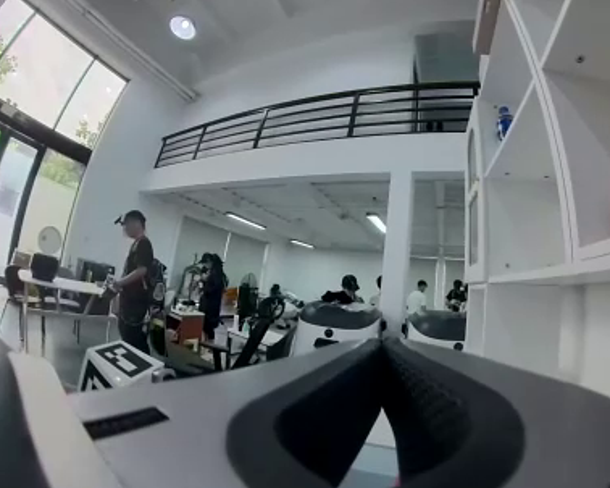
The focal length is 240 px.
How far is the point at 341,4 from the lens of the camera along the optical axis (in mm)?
3012

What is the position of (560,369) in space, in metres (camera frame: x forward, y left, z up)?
(0.402, -0.674, -0.388)

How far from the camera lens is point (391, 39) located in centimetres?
276.8

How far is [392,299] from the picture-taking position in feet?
6.477

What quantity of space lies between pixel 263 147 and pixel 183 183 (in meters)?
1.647

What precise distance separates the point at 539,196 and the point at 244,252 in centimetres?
623.6

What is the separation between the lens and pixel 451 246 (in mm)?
3895

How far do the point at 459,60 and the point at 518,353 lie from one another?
4.206 meters

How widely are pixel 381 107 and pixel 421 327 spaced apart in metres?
2.542

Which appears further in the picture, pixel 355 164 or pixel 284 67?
pixel 284 67

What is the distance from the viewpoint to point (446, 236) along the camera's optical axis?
374.6 centimetres

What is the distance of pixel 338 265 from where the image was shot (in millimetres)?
5204

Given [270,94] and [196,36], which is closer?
[270,94]

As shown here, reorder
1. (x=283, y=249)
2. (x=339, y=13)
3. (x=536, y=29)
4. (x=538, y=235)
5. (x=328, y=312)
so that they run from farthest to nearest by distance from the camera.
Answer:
(x=283, y=249)
(x=339, y=13)
(x=328, y=312)
(x=538, y=235)
(x=536, y=29)

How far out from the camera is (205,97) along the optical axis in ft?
15.004

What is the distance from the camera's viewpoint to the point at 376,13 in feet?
8.890

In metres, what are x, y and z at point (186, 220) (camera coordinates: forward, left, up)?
(5.473, 2.635, 0.475)

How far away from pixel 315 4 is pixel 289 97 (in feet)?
6.394

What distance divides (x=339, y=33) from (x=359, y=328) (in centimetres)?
412.6

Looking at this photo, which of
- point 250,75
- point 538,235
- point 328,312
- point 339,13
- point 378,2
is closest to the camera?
point 538,235

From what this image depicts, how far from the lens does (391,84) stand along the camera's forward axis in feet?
8.669

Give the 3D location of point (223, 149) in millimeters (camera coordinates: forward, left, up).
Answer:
(3812, 1339, 1448)

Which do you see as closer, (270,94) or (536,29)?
(536,29)
